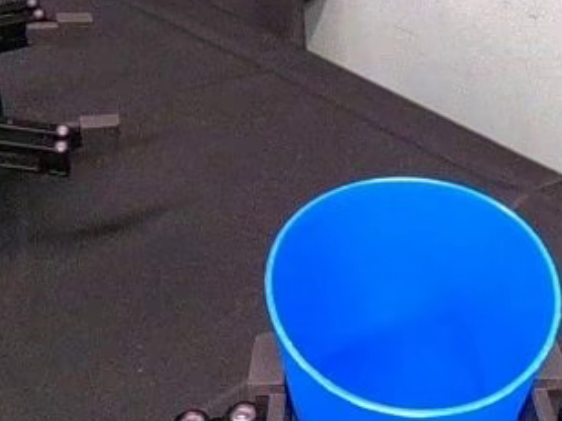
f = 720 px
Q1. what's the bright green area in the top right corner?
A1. The area in the top right is whitish, not green, and looks like a plain wall or panel.

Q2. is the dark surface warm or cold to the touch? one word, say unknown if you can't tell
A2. unknown

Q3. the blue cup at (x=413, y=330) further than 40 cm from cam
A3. No.

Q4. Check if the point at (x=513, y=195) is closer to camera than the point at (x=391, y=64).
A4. Yes.

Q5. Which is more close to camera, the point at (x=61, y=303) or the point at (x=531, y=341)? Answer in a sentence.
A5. Of the point at (x=61, y=303) and the point at (x=531, y=341), the camera is closer to the point at (x=531, y=341).

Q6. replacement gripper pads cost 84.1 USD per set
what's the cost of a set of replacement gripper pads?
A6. 84.1 USD

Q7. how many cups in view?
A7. just one

